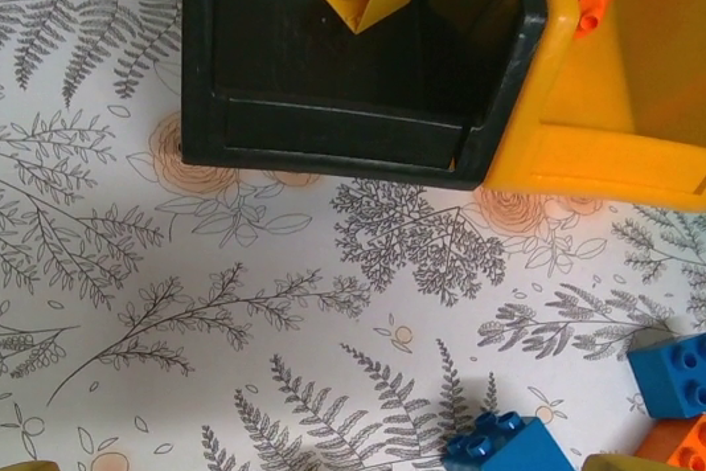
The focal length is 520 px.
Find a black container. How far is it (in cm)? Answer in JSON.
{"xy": [422, 64], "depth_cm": 24.7}
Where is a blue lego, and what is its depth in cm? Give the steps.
Position in the image: (681, 375)
Opposite edges: (673, 340), (692, 416)
Size in the image = √((692 − 673)² + (416 − 340)²) = 78 px
Physical size ≈ 3.3 cm
Distance = focal length × physical size ÷ size in the image = 520 × 3.3 ÷ 78 = 22.0 cm
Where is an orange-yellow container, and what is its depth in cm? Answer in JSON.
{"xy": [622, 110], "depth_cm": 27.1}
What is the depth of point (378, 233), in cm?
22.8
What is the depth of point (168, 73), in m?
0.222
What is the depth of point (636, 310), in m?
0.250
